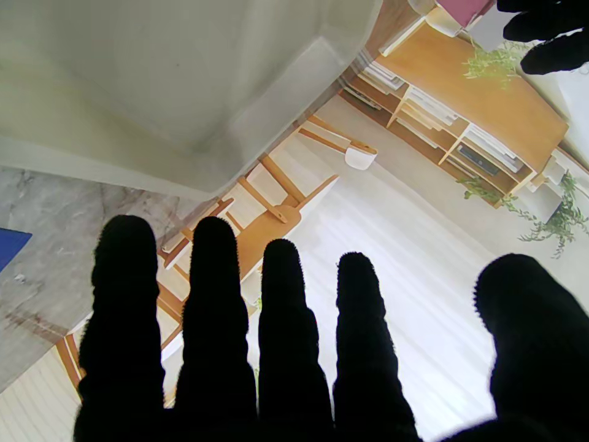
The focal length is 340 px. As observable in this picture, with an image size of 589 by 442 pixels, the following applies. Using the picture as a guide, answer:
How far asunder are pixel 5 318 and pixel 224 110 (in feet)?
0.885

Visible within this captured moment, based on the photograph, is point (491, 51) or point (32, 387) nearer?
point (32, 387)

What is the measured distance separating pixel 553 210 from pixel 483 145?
0.154m

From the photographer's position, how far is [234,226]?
552 millimetres

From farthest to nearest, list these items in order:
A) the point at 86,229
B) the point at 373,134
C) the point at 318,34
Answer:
the point at 373,134 > the point at 318,34 > the point at 86,229

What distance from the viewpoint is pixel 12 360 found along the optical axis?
39.4 centimetres

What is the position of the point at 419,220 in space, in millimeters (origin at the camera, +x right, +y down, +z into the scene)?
(200, 0, 531)

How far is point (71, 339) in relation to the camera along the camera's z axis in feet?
1.583

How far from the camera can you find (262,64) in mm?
292

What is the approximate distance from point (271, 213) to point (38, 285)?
12.69 inches

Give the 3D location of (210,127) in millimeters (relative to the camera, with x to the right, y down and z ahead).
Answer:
(-77, -86, 309)

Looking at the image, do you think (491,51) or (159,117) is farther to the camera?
(491,51)

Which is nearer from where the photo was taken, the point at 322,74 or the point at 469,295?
the point at 322,74

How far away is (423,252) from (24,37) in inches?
19.88

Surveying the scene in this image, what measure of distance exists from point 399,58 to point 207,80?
20.80 inches

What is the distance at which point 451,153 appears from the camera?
567mm

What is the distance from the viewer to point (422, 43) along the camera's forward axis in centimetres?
66.2

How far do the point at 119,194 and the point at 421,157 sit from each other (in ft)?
1.541

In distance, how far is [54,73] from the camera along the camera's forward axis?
14.9 cm

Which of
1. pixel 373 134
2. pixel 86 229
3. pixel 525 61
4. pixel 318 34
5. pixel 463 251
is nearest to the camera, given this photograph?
pixel 525 61

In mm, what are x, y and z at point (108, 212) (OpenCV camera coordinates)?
(-163, -7, 295)

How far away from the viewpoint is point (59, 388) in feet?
1.508

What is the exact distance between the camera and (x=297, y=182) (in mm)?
566
